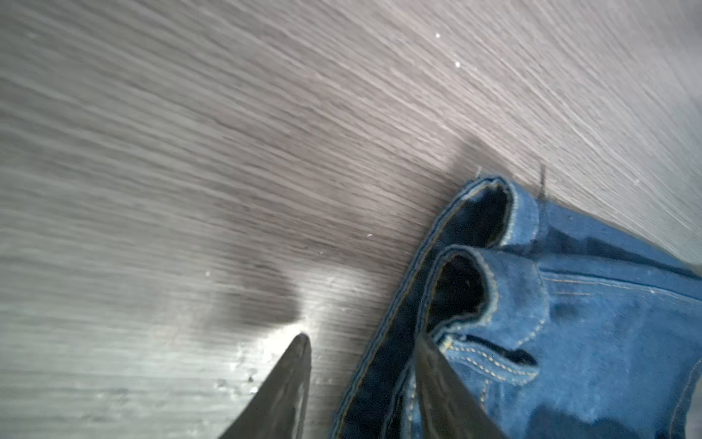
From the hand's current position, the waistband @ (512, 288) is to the right.
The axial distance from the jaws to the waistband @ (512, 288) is 0.016 m.
